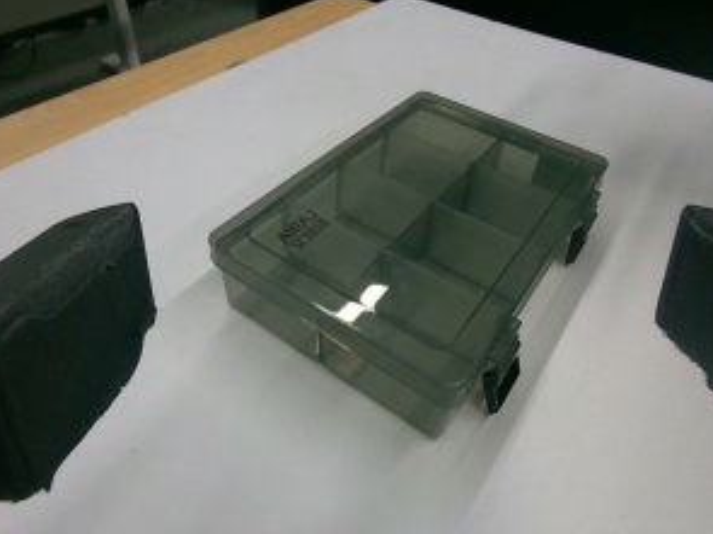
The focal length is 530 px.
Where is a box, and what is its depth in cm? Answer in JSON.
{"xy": [383, 262], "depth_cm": 24.4}
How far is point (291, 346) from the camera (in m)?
0.256
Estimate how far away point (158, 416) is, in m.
0.225
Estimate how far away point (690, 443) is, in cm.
23.1
